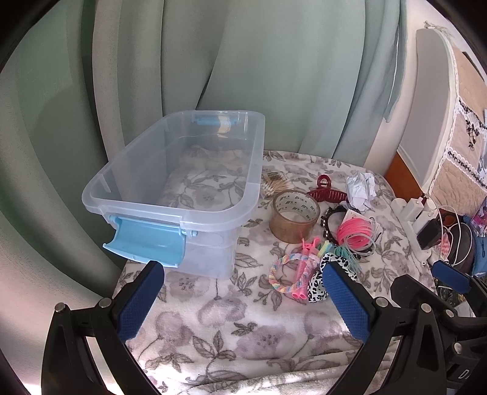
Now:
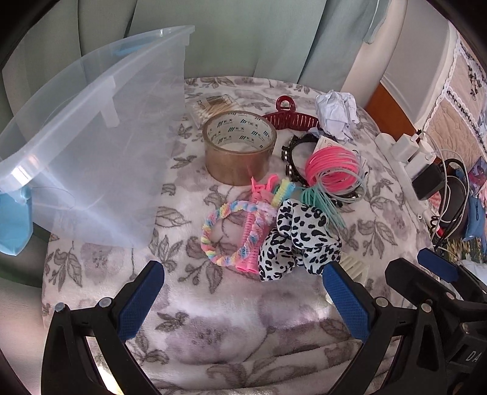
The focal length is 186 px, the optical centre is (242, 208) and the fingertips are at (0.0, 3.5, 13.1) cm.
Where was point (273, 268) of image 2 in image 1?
[317, 292]
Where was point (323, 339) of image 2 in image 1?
[344, 345]
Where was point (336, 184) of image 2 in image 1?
[357, 243]
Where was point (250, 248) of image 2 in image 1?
[303, 281]
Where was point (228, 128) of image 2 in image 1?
[286, 201]
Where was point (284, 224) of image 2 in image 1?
[325, 267]
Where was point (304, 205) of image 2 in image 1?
[336, 255]
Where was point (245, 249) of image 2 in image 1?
[300, 281]
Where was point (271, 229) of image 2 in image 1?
[316, 270]
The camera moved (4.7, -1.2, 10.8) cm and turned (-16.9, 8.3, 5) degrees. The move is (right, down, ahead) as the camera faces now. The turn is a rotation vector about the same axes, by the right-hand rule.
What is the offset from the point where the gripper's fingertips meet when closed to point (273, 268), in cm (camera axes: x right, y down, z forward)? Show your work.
Match in image 1: (317, 292)
Lens distortion: too large to triangulate
Estimated depth ~ 14.2 cm
Right of the camera ~ 2.4 cm
Down from the camera ~ 4.9 cm
From the fingertips = (right, down, depth) - fingertips = (2.4, 4.9, 14.2) - (0.0, 3.5, 13.1) = (2.4, 1.4, 1.1) cm
Between the fingers? maybe
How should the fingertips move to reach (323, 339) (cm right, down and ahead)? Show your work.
Match in image 1: (344, 345)
Lens distortion: too large to triangulate
Estimated depth ~ 14.2 cm
Right of the camera ~ 8.3 cm
Down from the camera ~ 13.5 cm
From the fingertips = (right, down, depth) - fingertips = (8.3, 13.5, 14.2) - (0.0, 3.5, 13.1) = (8.3, 10.0, 1.1) cm
Between the fingers? no
